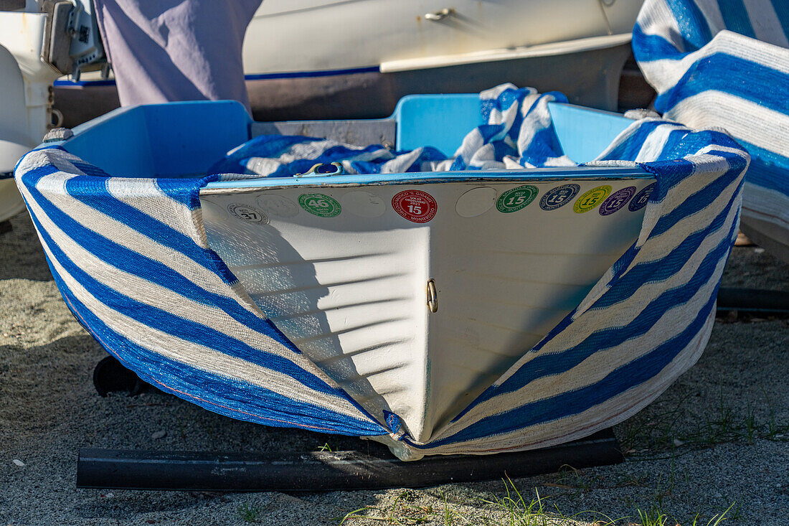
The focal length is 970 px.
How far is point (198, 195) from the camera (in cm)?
172.4
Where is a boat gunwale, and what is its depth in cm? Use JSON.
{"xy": [433, 179], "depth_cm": 162.9}
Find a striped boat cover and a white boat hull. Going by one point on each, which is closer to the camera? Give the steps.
Striped boat cover: at (275, 382), depth ≈ 196.3 cm
White boat hull: at (394, 268), depth ≈ 176.0 cm
Depths: 176.0 < 196.3
Closer: white boat hull
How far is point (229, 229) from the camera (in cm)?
176.4
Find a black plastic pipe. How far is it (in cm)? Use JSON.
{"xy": [325, 468], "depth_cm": 206.7}
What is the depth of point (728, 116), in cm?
273.6
